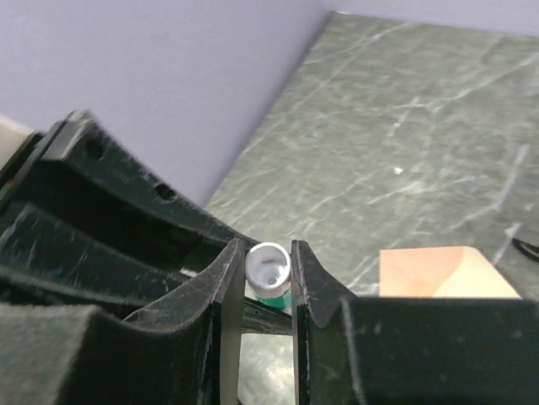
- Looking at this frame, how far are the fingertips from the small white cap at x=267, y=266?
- 8 millimeters.
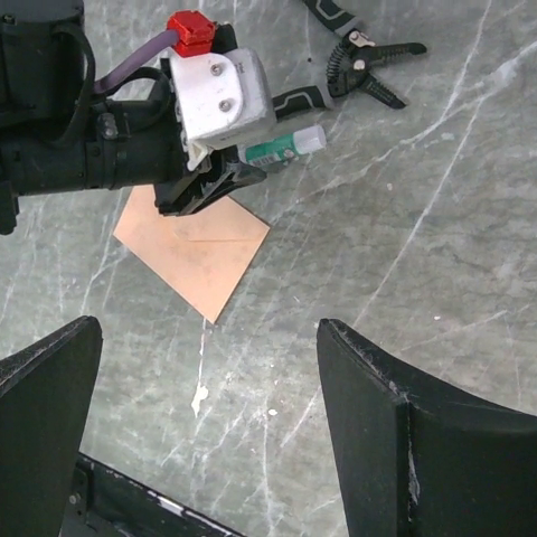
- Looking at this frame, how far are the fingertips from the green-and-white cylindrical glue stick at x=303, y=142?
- 193 millimeters.
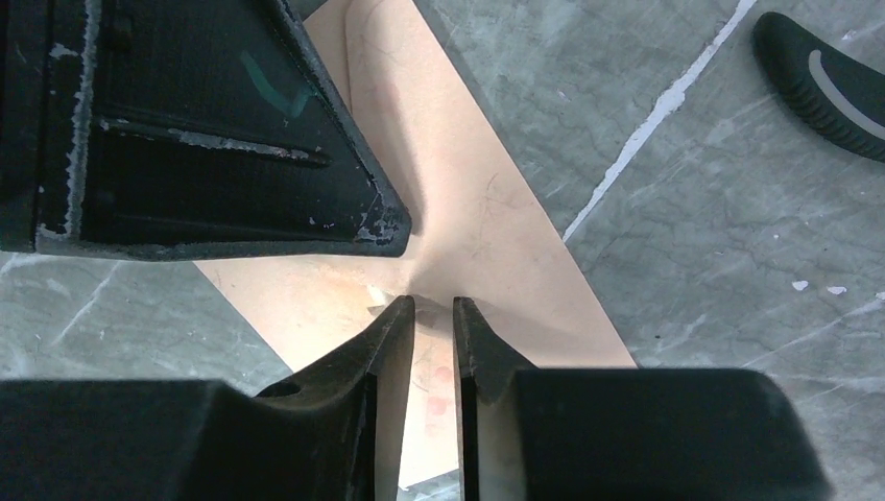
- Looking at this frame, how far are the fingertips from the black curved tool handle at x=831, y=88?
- 119 millimeters.
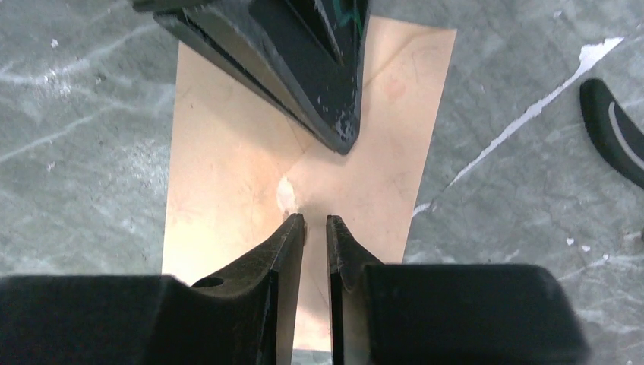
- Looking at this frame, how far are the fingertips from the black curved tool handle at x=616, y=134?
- 142 millimeters.
